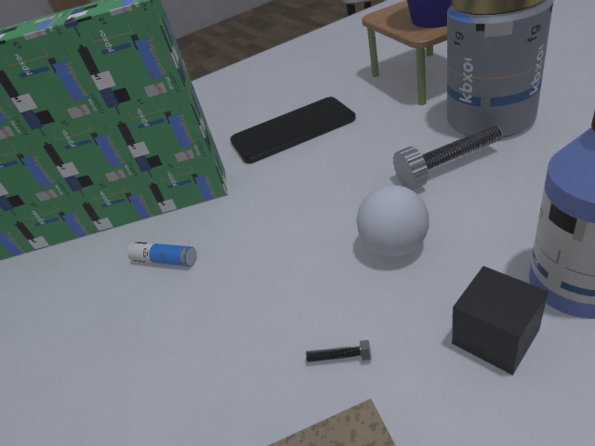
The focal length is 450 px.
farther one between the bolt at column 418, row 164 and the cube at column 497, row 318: bolt
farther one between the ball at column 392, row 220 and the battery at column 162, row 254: battery
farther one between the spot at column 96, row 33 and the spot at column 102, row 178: spot at column 102, row 178
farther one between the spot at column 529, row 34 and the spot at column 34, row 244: spot at column 34, row 244
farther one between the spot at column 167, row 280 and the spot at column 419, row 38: spot at column 419, row 38
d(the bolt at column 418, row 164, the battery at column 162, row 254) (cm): 24.4
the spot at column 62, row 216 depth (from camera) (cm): 46.6
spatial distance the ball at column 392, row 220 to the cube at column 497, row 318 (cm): 10.2
